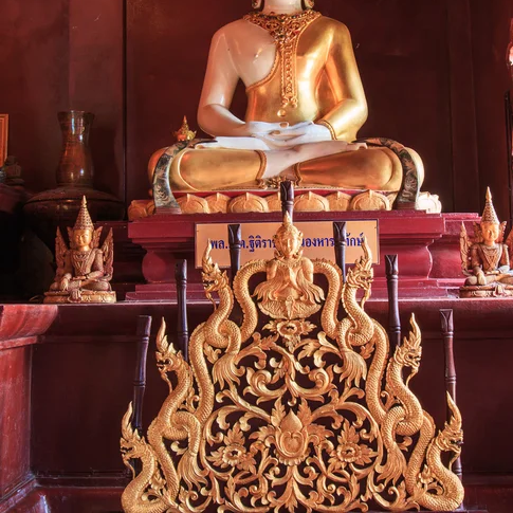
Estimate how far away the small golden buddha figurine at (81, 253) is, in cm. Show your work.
Endpoints: (83, 195), (83, 303)
True size ≈ 38.6 cm
Size in pixels = 303 - 195 = 108 px
Focal length ≈ 880 px
Depth = focal length × true size / size in pixels = 880 × 38.6 / 108 = 314.5 cm
